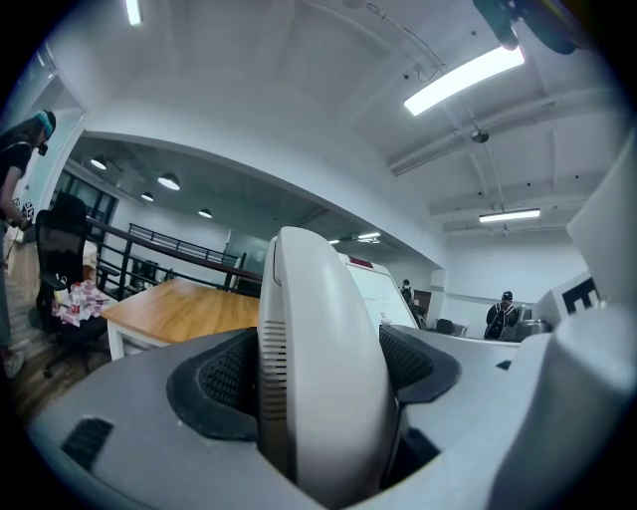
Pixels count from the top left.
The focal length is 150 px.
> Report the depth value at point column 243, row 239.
6.88 m
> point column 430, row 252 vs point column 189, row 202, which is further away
Point column 189, row 202
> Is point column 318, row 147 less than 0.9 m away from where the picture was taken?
No
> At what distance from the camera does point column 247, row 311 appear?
1.03 m
